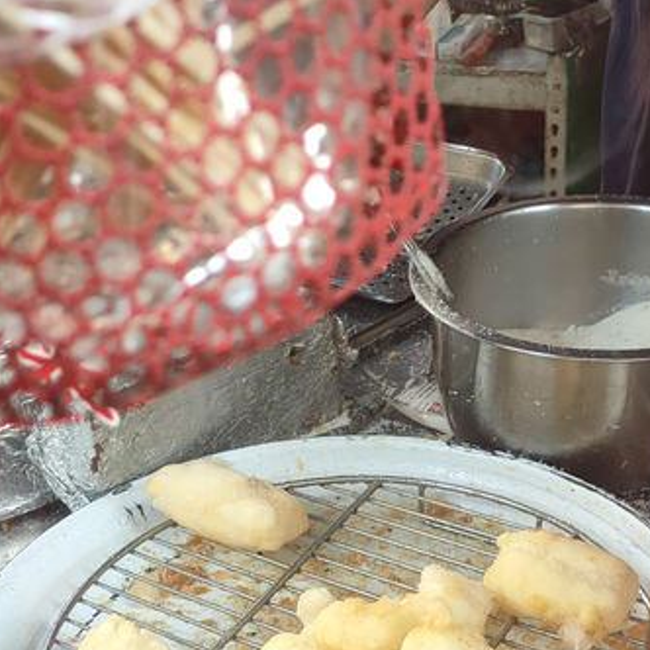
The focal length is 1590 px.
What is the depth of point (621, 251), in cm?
101.7
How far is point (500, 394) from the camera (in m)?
0.92
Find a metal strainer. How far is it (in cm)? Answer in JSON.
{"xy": [455, 206], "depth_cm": 116.7}
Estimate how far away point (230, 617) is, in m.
0.90
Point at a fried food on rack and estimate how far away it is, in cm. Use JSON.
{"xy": [226, 506], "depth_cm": 91.0}
